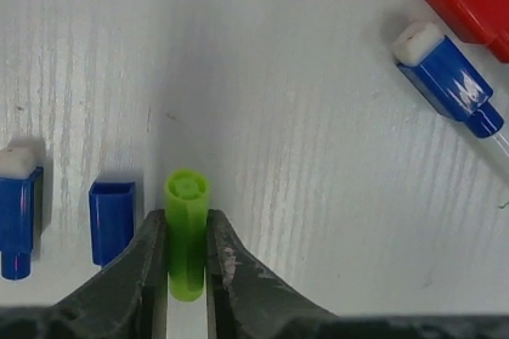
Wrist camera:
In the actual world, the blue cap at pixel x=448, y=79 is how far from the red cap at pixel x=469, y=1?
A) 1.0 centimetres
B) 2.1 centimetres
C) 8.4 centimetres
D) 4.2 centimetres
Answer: B) 2.1 centimetres
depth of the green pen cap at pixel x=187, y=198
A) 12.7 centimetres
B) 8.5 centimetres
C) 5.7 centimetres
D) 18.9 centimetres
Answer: A) 12.7 centimetres
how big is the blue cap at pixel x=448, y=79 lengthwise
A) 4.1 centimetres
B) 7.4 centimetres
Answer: A) 4.1 centimetres
